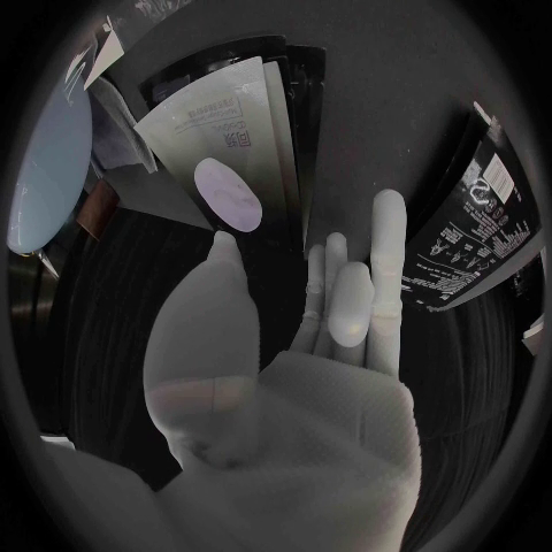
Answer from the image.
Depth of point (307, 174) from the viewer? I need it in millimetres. 132 mm
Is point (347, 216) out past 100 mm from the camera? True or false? True
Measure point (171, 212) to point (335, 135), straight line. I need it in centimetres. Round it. 31 cm
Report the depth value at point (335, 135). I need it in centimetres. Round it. 10 cm
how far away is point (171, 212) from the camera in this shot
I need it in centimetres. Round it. 27 cm
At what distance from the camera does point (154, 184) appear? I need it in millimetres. 203 mm
